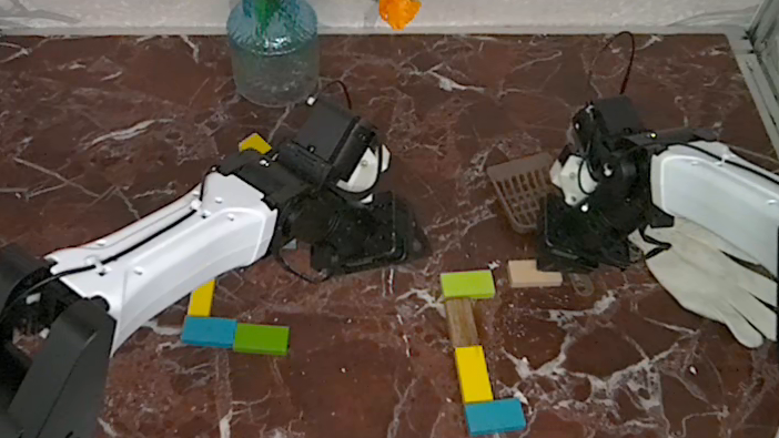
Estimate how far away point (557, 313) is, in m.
0.951
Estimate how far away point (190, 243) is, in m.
0.563
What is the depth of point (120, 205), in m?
1.048
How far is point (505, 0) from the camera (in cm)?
123.4
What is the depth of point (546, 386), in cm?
89.4
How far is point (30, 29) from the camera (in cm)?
126.2
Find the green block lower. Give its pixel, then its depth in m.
(249, 339), 0.920 m
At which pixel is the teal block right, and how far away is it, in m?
(481, 417), 0.869 m
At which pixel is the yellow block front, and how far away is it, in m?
(471, 362), 0.900 m
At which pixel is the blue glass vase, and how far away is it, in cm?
(273, 34), 107.0 cm
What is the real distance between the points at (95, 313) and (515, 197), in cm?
68.3
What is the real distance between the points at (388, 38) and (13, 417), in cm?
86.2
